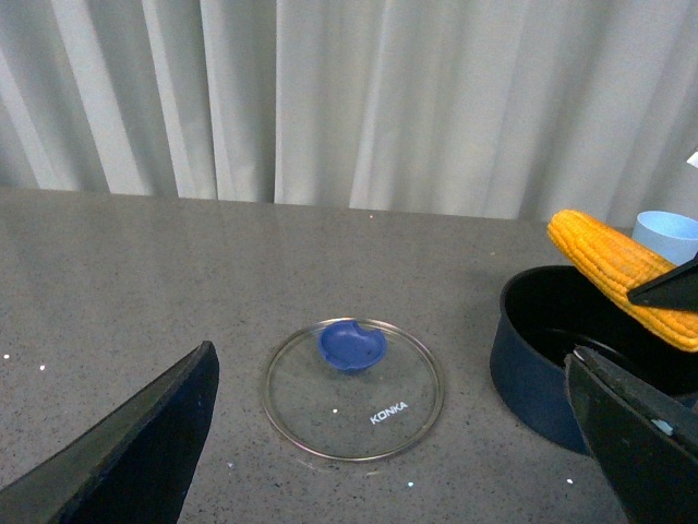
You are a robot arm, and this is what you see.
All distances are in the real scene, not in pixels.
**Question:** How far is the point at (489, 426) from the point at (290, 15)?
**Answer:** 54.3 cm

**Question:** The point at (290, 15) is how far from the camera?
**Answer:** 56.7 cm

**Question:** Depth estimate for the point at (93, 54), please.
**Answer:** 62.3 cm

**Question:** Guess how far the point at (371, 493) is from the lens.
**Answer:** 32.0 cm

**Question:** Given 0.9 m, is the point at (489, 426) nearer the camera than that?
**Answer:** yes

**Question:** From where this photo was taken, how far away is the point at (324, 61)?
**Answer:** 61.4 cm

